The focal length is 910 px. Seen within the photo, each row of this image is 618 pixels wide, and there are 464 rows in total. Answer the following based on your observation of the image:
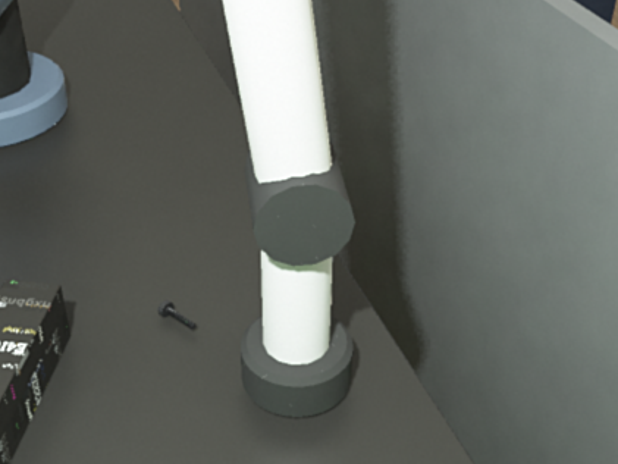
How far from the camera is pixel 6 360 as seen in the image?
0.544 meters

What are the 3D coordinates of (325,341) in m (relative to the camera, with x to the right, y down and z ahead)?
(0.010, 0.068, 0.566)

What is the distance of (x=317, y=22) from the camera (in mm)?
1145

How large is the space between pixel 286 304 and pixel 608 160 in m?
0.272

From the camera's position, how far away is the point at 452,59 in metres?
0.837

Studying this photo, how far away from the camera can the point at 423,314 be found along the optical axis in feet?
3.371

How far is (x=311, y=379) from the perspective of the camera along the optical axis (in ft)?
1.822

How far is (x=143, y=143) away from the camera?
831 millimetres

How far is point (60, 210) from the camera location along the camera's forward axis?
29.39 inches

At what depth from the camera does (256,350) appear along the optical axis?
57.2 cm

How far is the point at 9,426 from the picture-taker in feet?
1.759

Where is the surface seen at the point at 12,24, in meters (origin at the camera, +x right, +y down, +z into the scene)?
(-0.264, -0.185, 0.803)

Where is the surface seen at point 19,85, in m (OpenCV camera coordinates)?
(-0.267, -0.135, 0.833)
